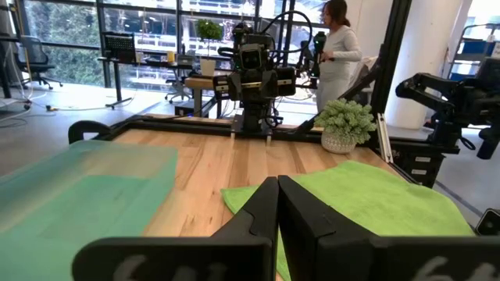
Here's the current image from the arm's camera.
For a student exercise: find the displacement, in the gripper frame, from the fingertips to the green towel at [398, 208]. Roughly 25.4cm right, 20.9cm down and 29.1cm forward.
